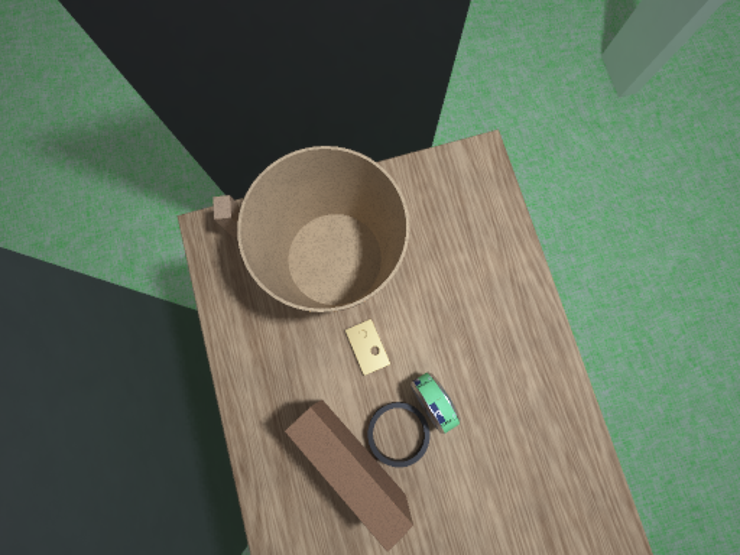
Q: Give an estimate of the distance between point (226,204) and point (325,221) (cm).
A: approximately 16.5 cm
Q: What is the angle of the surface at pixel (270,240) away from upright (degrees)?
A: approximately 10 deg
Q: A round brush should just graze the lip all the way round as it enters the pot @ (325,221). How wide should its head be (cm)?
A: approximately 20.7 cm
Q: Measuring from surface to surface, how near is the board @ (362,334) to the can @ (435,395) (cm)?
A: approximately 4.5 cm
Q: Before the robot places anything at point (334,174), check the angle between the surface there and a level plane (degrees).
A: approximately 81 deg
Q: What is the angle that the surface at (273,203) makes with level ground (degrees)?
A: approximately 81 deg
